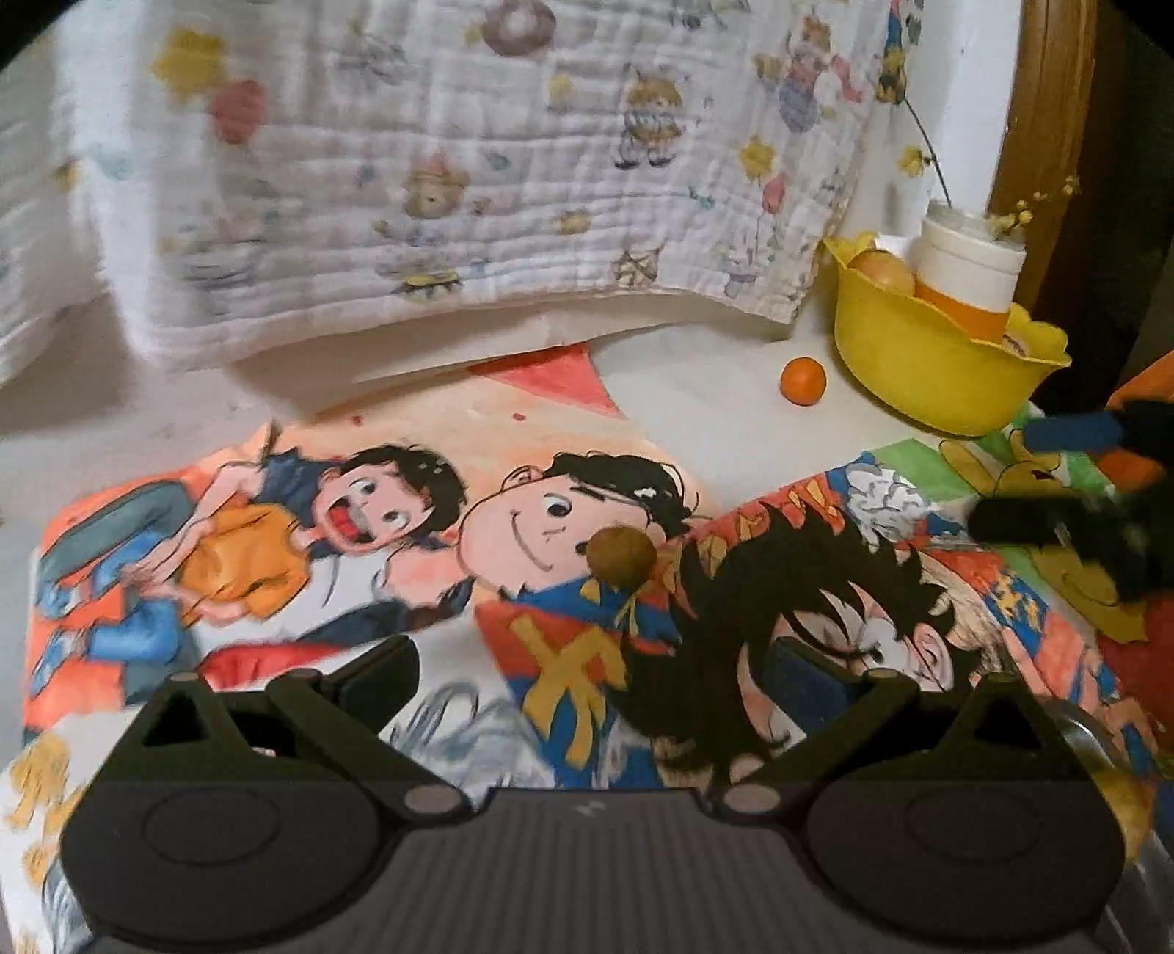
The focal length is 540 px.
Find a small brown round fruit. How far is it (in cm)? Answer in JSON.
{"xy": [886, 269], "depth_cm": 32.8}
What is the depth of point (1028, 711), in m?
0.066
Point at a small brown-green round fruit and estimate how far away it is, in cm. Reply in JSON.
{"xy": [621, 555], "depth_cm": 23.0}
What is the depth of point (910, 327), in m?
0.302
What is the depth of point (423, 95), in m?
0.180
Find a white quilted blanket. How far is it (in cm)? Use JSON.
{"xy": [299, 170], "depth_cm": 16.4}
